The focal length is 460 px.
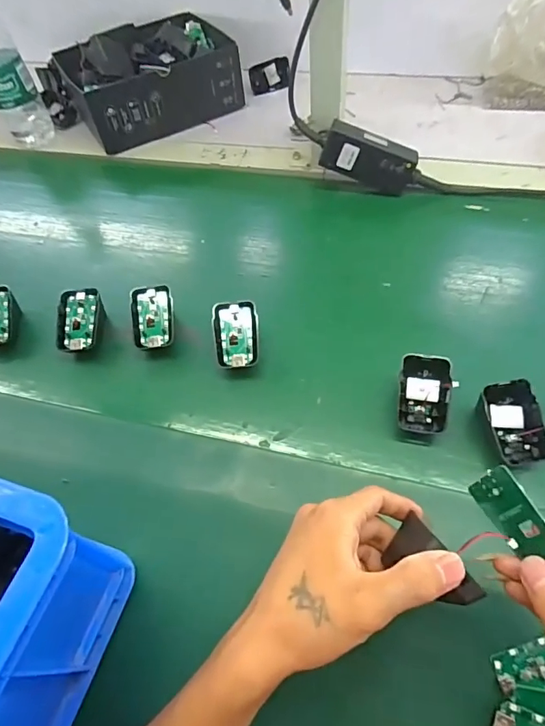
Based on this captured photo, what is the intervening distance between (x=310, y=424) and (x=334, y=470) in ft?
0.169

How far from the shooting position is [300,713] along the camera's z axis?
34.0 centimetres

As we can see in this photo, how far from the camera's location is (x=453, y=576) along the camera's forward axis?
237mm

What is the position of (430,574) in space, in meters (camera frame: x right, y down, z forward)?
(0.081, 0.109, 0.235)

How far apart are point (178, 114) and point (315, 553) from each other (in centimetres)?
67.8

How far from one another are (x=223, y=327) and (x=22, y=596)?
0.288m

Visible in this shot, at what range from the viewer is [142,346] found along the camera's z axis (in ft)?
1.556

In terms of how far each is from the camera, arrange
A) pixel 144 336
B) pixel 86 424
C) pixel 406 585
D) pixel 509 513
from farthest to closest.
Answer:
pixel 144 336 → pixel 86 424 → pixel 509 513 → pixel 406 585

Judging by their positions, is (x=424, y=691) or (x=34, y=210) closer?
(x=424, y=691)

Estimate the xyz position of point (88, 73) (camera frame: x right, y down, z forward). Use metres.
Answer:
(-0.270, -0.424, 0.666)

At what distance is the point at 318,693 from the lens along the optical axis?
0.347m

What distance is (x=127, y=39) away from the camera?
706 mm

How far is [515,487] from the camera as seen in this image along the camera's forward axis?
0.270 meters

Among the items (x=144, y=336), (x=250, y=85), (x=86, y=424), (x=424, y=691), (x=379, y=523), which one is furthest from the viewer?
(x=250, y=85)

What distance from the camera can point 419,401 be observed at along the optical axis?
413 millimetres

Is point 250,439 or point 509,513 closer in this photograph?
point 509,513

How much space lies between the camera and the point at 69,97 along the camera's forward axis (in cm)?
76.8

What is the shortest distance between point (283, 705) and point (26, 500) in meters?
0.243

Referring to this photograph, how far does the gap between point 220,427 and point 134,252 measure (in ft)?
0.927

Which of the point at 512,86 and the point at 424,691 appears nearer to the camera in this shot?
the point at 424,691

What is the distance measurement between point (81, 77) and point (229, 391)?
54.9 cm

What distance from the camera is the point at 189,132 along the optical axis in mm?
725

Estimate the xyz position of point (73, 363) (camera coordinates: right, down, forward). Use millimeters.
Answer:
(-219, 0, 502)
